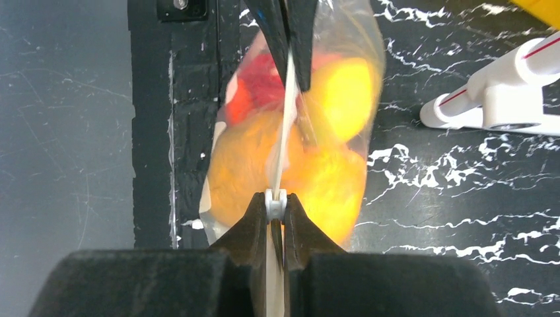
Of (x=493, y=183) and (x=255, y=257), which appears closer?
(x=255, y=257)

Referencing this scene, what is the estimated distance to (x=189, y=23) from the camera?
0.40 m

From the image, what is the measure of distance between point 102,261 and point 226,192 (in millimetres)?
149

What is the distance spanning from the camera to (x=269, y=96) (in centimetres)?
19.5

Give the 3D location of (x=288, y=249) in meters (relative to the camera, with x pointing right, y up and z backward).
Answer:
(0.002, -0.026, -0.083)

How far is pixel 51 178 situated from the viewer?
1.261 feet

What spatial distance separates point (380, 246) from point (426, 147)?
0.466 ft

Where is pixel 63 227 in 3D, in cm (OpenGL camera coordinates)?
(-29.0, -8.8, -37.9)

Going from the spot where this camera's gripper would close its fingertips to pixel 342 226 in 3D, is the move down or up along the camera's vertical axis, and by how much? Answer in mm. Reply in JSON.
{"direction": "down", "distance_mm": 26}

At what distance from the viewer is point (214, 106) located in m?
0.39

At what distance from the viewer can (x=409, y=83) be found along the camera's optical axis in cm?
37.9

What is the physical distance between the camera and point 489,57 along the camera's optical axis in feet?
1.24

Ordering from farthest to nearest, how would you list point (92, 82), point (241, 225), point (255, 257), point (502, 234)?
point (92, 82), point (502, 234), point (241, 225), point (255, 257)

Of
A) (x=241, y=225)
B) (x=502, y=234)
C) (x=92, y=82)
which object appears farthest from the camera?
(x=92, y=82)

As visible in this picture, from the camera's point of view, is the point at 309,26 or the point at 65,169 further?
the point at 65,169

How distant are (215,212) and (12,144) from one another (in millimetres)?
388

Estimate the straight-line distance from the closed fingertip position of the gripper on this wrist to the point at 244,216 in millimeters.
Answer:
44

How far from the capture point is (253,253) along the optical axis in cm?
7.4

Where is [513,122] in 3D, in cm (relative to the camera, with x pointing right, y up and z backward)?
(17.7, 3.0, -21.5)

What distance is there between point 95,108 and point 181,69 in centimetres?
13.0

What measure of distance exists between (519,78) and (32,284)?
57.4cm

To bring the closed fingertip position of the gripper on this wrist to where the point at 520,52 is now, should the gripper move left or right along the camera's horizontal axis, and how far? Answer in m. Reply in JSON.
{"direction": "right", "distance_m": 0.173}

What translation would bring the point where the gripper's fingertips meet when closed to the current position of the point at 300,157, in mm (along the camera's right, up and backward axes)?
(14, 21, -21)

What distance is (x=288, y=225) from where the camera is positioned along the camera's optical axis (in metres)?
0.10

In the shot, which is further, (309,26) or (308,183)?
(308,183)

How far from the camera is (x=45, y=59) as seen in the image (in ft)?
1.30

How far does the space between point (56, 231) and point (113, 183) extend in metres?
0.10
